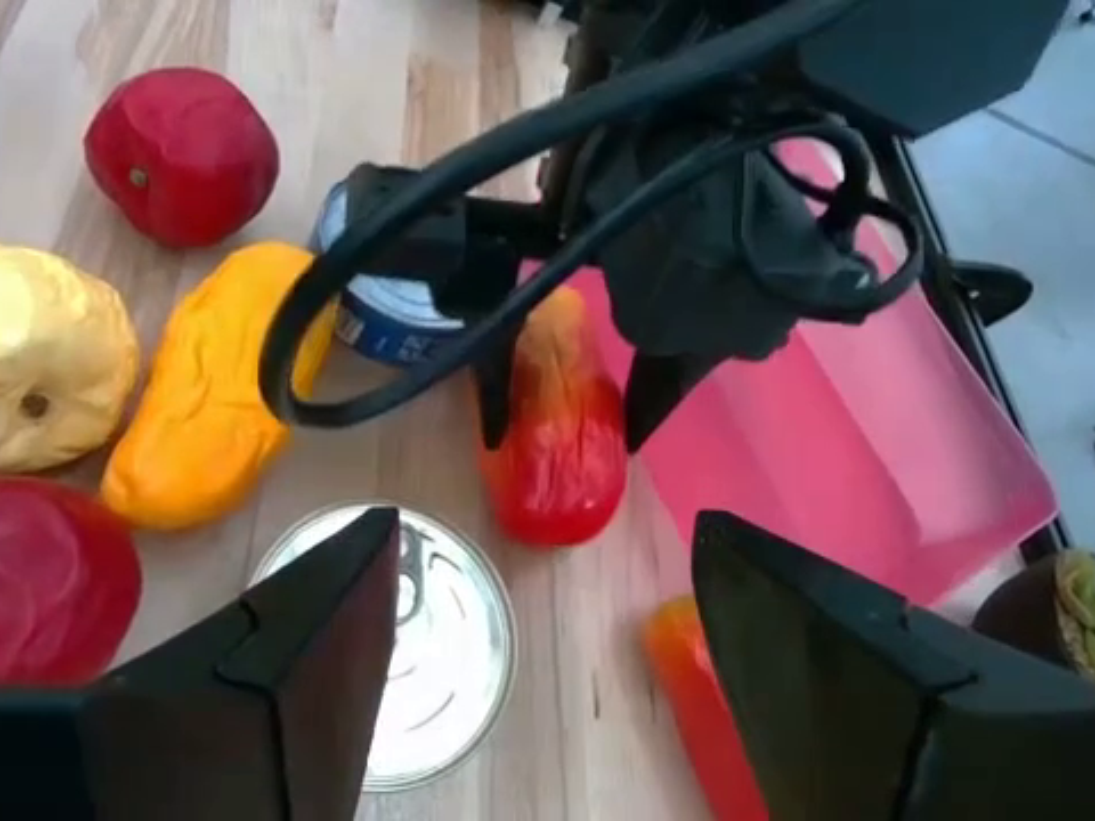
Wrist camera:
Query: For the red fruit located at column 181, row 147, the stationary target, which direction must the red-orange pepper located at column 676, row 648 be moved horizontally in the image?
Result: left
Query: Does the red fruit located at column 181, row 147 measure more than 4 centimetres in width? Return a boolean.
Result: true
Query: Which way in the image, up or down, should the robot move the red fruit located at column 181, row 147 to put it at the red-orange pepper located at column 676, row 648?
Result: down
